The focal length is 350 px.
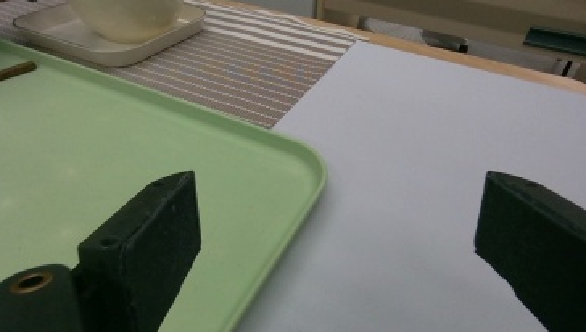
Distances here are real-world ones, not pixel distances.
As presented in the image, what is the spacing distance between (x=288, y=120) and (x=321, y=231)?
0.366 ft

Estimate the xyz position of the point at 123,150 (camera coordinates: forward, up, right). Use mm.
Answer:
(235, 10, -112)

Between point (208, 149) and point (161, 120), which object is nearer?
point (208, 149)

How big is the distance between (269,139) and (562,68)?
1731 mm

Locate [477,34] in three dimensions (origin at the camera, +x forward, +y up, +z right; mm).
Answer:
(1251, 481, 676)

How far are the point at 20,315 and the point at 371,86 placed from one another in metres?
0.31

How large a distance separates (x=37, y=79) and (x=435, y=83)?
355 millimetres

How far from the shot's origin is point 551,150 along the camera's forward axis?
0.26 m

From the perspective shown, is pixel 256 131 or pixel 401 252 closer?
pixel 401 252

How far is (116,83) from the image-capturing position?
0.28 meters

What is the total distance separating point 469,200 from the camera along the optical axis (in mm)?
217

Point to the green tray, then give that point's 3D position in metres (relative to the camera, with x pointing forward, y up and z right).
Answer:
(87, 150), at (0.233, 0.010, -0.134)

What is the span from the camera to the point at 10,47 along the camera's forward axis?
32.8 centimetres

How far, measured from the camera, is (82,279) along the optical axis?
6.4cm

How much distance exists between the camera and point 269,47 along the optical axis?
1.253ft

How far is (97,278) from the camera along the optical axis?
0.06 metres

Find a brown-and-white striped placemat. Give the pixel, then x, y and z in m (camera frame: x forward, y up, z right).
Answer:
(240, 63), at (0.349, 0.101, -0.051)

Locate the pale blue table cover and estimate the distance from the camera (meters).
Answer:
(449, 150), 0.256 meters

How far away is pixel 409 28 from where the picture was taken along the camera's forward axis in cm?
172.4

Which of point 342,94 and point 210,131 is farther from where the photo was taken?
point 342,94
